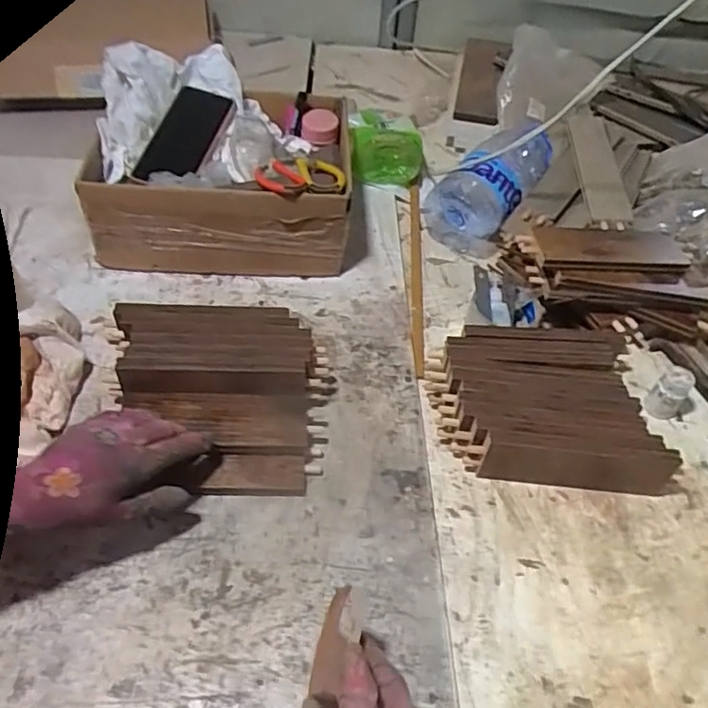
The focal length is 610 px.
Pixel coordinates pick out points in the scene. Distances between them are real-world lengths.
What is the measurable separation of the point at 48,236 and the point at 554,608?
78.9cm

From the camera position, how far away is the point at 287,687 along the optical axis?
18.69 inches

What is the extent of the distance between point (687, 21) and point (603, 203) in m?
0.755

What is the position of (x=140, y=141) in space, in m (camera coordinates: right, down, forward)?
(-0.283, -0.282, 0.807)

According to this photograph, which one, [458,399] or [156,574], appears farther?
[458,399]

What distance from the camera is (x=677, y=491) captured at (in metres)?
0.645

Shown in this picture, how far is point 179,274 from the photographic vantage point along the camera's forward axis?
80.9 cm

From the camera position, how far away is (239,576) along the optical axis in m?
0.533

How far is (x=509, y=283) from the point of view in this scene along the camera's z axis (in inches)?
30.50

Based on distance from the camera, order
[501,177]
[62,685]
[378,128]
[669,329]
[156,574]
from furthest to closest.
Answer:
[378,128]
[501,177]
[669,329]
[156,574]
[62,685]

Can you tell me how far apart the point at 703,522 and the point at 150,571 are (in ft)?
1.782

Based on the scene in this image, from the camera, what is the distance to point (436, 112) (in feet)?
3.964

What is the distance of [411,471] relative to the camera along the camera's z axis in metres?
0.622

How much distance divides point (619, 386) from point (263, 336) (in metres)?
0.388

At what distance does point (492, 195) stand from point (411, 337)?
0.884ft

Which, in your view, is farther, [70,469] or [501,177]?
[501,177]

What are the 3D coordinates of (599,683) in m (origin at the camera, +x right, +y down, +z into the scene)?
(0.204, 0.275, 0.507)

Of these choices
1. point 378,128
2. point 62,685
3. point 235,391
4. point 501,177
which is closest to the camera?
point 62,685

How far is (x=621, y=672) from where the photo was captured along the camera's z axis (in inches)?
20.27

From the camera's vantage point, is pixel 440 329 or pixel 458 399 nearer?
pixel 458 399

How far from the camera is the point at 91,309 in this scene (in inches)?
29.15

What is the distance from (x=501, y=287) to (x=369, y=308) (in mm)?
170

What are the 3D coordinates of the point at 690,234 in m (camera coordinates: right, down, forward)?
(0.443, -0.157, 0.801)
